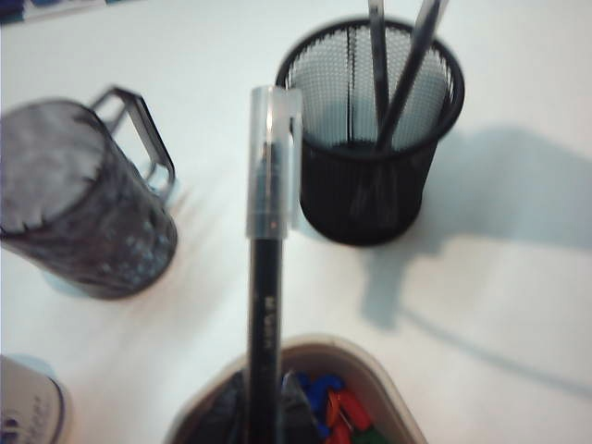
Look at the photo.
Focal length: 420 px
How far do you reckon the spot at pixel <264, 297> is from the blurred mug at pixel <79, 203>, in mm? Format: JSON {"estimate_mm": 135}
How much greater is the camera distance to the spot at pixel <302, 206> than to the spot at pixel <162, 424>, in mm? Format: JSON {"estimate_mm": 45}
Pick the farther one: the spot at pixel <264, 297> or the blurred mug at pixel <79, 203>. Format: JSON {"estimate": "blurred mug at pixel <79, 203>"}
